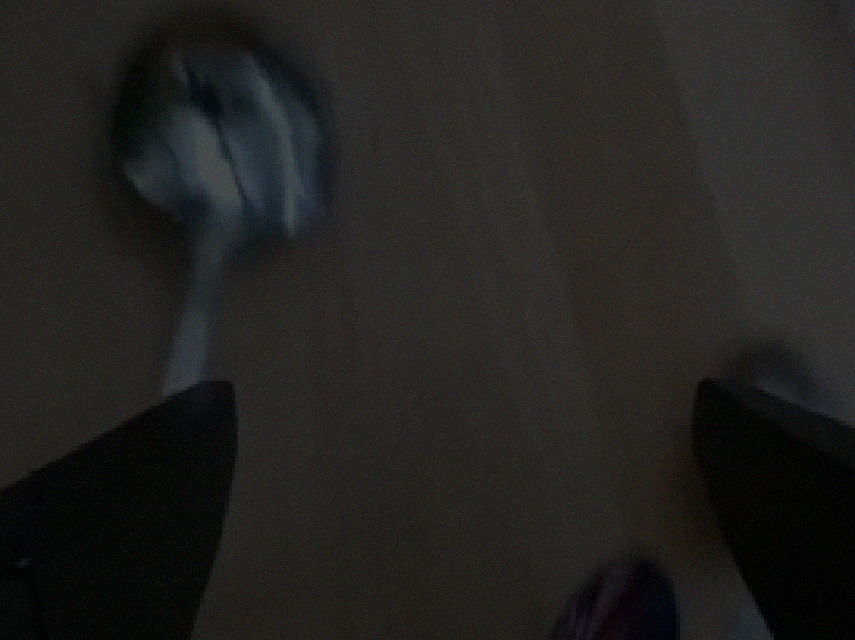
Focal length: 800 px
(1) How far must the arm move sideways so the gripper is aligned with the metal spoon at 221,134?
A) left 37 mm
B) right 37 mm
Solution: A)
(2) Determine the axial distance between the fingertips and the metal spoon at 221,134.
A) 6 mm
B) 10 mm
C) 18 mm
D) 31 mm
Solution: D)
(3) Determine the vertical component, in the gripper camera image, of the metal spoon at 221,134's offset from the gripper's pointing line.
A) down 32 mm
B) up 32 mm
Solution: B)
